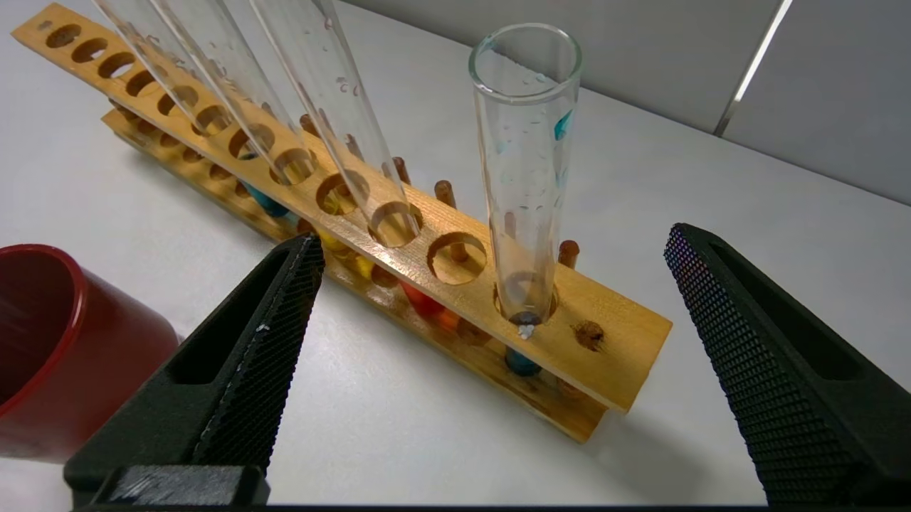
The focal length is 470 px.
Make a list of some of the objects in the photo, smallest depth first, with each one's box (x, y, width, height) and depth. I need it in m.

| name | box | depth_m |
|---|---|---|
| clear glass test tube | [251, 0, 168, 247] | 0.111 |
| clear glass test tube | [149, 0, 166, 185] | 0.138 |
| wooden test tube rack | [12, 4, 659, 438] | 0.150 |
| red plastic cup | [0, 245, 178, 217] | 0.171 |
| clear glass test tube | [94, 0, 112, 132] | 0.175 |

